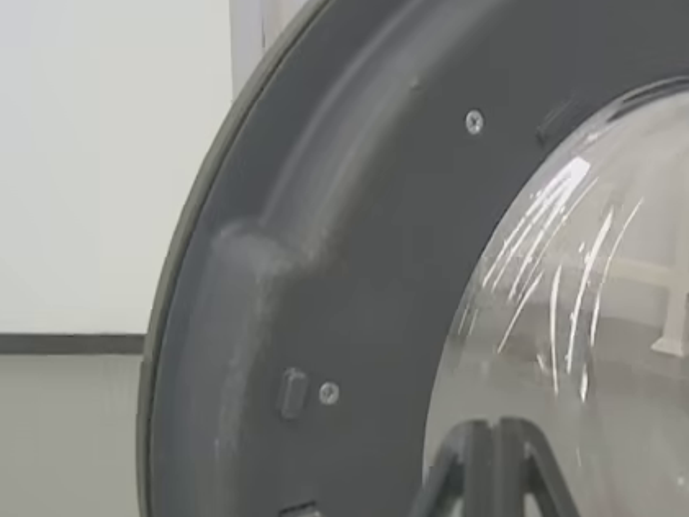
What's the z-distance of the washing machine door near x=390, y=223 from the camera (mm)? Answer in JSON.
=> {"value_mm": 163}
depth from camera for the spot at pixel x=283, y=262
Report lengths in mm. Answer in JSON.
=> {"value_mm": 155}
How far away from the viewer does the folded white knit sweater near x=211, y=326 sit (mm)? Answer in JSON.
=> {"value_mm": null}
